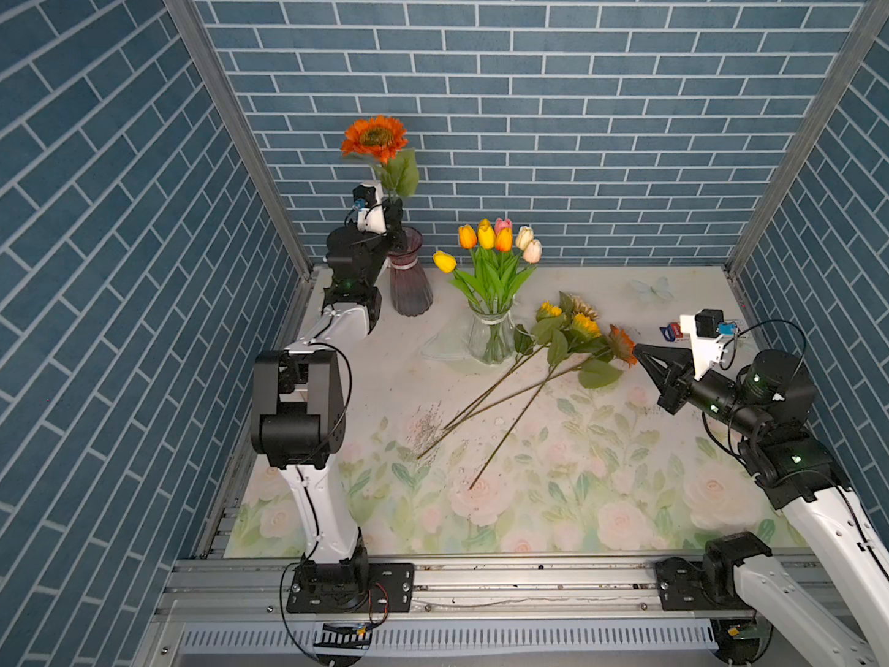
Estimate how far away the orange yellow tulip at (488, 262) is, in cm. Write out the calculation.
Physical size ≈ 18.2 cm
Edges: (485, 218), (492, 305)
Size in the image = sqrt((492 - 485)^2 + (305 - 218)^2) = 87 px
Focal length ≈ 450 px
Distance = focal length * physical size / size in the image = 450 * 18.2 / 87 = 94.1 cm
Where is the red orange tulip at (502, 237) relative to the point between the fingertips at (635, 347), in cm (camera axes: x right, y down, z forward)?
-20.4, -19.2, 15.2
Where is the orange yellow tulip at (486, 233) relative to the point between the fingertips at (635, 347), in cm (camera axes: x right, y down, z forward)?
-23.5, -20.3, 17.1
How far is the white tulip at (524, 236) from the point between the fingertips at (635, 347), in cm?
31.2
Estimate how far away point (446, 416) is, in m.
0.955
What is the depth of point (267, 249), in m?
1.092
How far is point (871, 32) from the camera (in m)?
0.802
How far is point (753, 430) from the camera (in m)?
0.570
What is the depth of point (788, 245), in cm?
106.0
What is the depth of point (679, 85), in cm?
89.7
